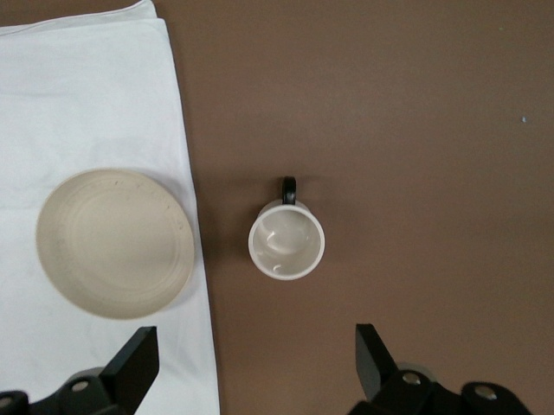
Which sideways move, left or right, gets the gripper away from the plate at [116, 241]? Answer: Right
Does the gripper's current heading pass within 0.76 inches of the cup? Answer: No
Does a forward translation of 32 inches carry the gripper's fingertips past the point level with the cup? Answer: Yes
